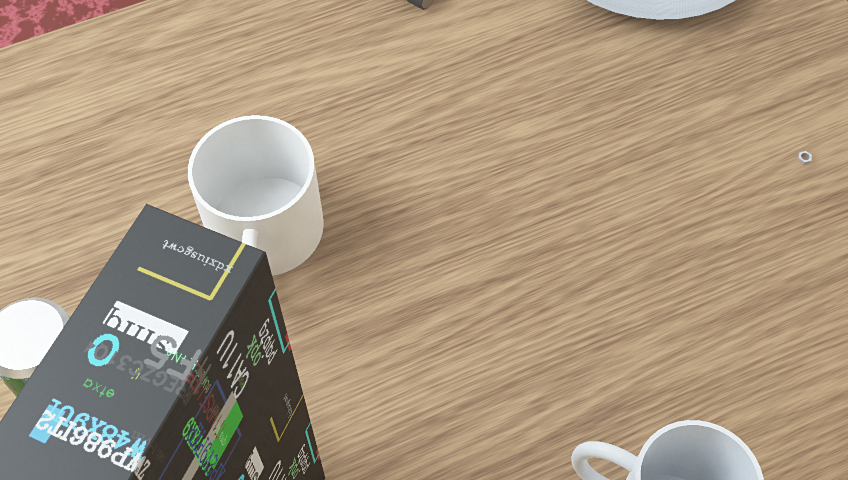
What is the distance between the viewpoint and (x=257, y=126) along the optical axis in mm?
801

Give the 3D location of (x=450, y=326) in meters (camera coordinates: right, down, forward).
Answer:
(0.019, 0.063, 0.801)

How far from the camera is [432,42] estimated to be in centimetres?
93.2

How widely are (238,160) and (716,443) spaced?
40.2cm

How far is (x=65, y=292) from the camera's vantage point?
32.10 inches

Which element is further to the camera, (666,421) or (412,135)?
(412,135)

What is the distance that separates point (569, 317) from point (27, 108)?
1.546 ft

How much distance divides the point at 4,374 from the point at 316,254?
0.850 feet

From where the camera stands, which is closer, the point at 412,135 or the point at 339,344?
the point at 339,344

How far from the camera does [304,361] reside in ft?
2.584

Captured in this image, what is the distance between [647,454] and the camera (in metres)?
0.678

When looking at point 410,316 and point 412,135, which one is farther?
point 412,135

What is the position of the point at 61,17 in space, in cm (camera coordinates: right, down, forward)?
(-62.3, -38.3, 188.7)

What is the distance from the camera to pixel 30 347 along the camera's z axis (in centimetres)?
64.7

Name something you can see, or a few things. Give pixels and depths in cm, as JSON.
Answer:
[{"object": "mug", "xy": [259, 184], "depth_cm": 85.7}]

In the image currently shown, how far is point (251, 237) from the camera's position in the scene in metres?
0.755

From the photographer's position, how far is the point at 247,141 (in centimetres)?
81.5

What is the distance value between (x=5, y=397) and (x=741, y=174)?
0.577 meters
